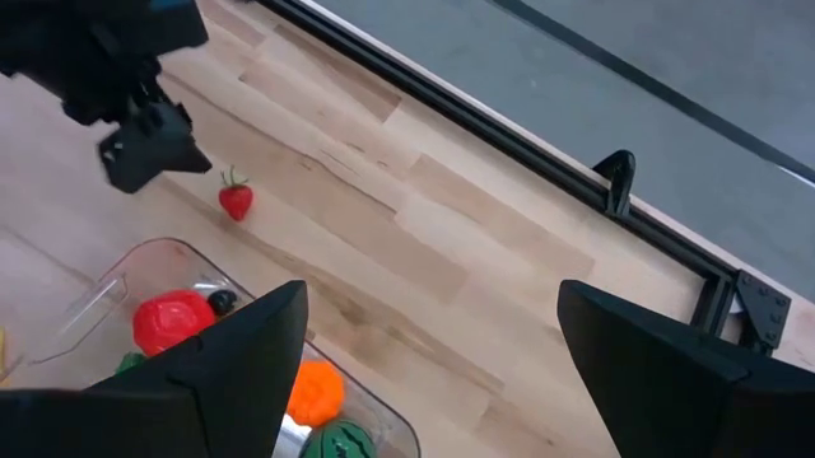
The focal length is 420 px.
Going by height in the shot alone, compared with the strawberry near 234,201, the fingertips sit lower.
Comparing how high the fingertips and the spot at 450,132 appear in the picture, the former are lower.
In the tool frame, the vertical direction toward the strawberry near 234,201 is down.
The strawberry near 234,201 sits 0.337 metres from the gripper's fingertips.
